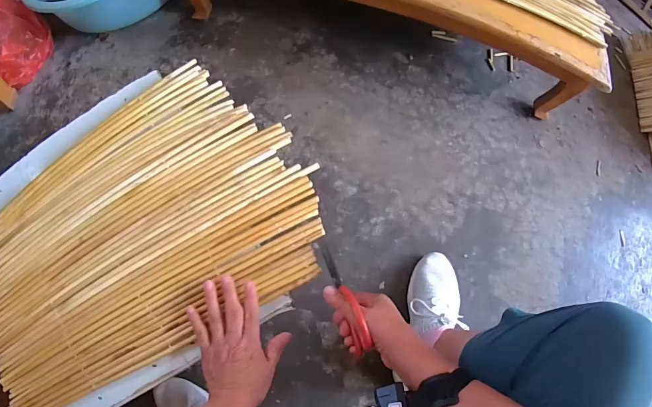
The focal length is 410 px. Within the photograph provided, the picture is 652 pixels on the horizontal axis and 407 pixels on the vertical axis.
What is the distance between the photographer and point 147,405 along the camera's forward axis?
621mm

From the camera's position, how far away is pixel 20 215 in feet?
1.60

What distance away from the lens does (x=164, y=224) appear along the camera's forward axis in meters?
0.51

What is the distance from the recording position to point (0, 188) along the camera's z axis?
51.9 cm

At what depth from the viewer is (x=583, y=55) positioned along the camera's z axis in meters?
0.69

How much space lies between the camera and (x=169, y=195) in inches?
20.68

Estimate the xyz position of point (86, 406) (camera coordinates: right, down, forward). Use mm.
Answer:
(-329, 264, 436)

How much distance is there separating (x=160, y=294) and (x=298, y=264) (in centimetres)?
18.2

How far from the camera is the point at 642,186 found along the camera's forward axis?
2.962 ft

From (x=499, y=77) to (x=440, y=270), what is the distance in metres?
0.55

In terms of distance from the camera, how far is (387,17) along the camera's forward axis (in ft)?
3.09

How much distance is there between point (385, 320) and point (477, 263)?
1.408ft

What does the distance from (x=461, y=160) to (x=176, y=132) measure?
58.9 cm

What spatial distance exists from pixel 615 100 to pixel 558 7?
0.46 m

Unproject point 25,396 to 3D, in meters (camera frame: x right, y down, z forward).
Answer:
(-0.429, 0.254, 0.415)

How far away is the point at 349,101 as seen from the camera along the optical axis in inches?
34.45

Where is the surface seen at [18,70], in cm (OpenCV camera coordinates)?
(-76.0, -37.9, 78.2)

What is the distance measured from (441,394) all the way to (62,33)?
1180mm
